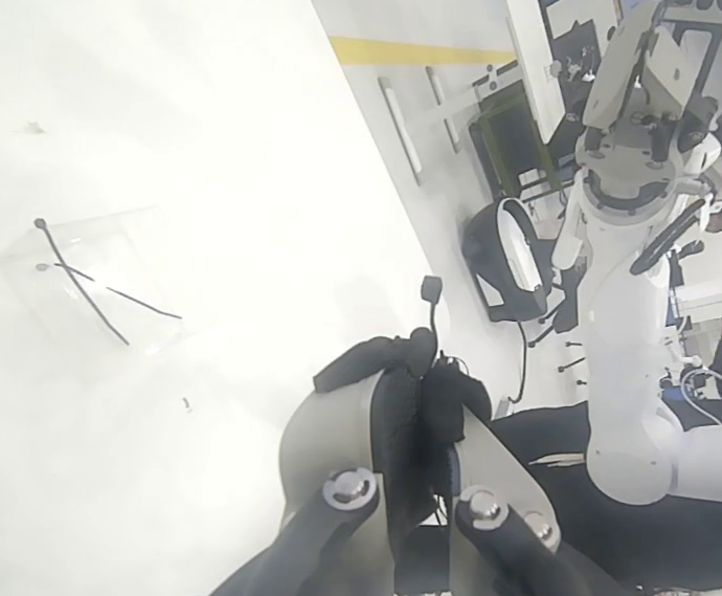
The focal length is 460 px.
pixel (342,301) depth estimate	23.5in
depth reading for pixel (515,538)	2.9in
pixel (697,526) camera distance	20.4in
